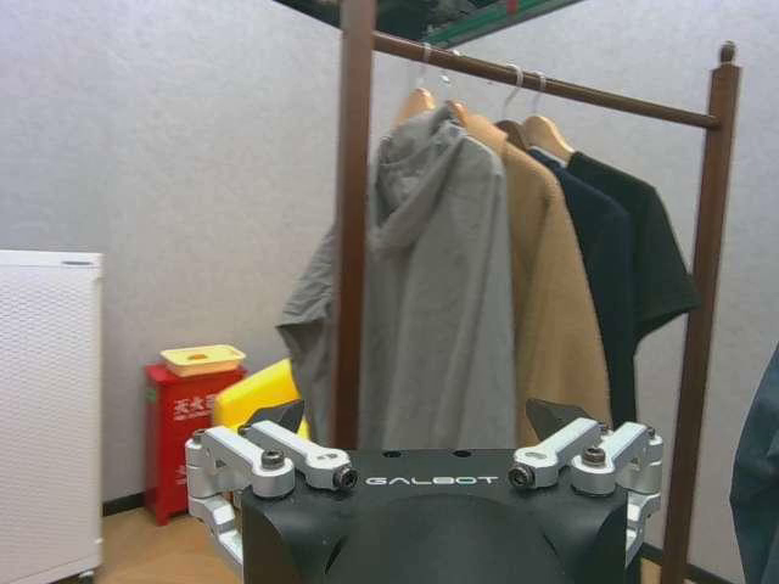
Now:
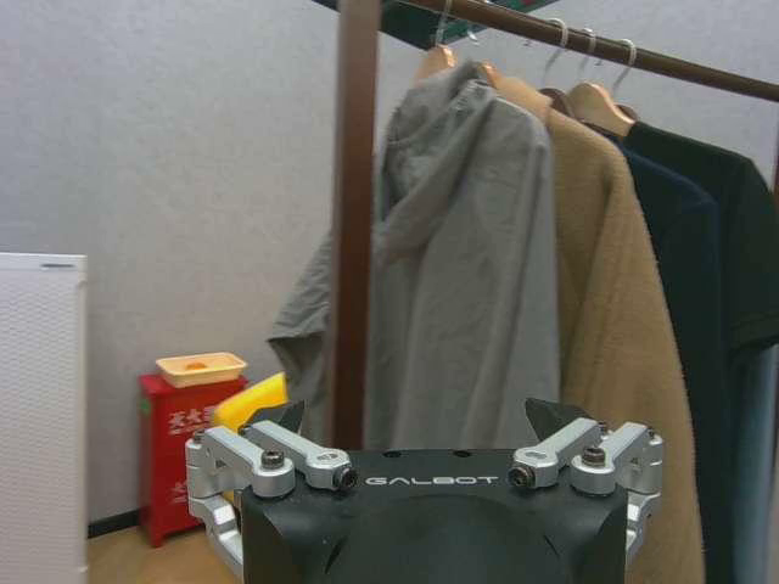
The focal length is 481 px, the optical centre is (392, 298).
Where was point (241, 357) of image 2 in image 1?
[240, 349]
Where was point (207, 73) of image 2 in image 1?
[208, 83]
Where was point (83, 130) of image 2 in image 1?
[93, 137]
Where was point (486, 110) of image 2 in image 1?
[458, 145]
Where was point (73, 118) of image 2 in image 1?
[84, 126]
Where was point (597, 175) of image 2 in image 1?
[538, 194]
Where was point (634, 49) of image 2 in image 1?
[581, 87]
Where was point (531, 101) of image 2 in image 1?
[491, 137]
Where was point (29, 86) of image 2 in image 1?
[44, 97]
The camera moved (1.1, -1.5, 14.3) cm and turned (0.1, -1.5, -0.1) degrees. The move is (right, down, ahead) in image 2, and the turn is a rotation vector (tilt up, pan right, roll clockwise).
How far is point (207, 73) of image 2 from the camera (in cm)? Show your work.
In image 1: (208, 83)
Lens distortion: small
Without the rotation = (208, 83) rotated by (-0.1, 1.5, 0.1) degrees = (223, 86)
Parallax in x = 223 − 207 = 16 px
Pixels from centre = 223 − 392 = -169 px
Depth = (focal length × move right − pixels from centre × move ahead) ÷ parallax = (481 × 1.1 − (-169) × 14.3) ÷ 16 = (529.1 − (-2416.7)) ÷ 16 = 2945.8 ÷ 16 = 184.1 cm
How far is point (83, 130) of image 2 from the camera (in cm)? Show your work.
In image 1: (93, 137)
Lens distortion: small
Without the rotation = (93, 137) rotated by (-0.1, 1.5, 0.1) degrees = (111, 140)
Parallax in x = 111 − 83 = 28 px
Pixels from centre = 111 − 392 = -281 px
Depth = (focal length × move right − pixels from centre × move ahead) ÷ parallax = (481 × 1.1 − (-281) × 14.3) ÷ 28 = (529.1 − (-4018.3)) ÷ 28 = 4547.4 ÷ 28 = 162.4 cm
